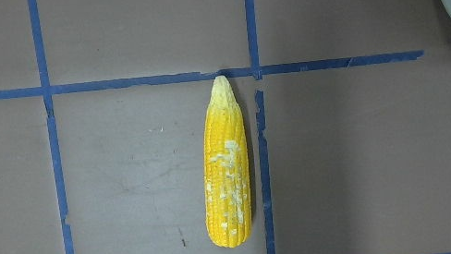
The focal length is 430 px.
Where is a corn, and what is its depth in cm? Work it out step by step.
Pixel: (226, 152)
Edges: (221, 76), (230, 246)
Size in pixels = sqrt((230 - 221)**2 + (246 - 76)**2) = 170 px
Physical size ~ 17.9 cm
Distance = focal length * physical size / size in pixels = 430 * 17.9 / 170 = 45.3 cm
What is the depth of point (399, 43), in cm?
46.2
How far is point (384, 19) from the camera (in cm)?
45.9
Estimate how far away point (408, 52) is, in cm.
46.4
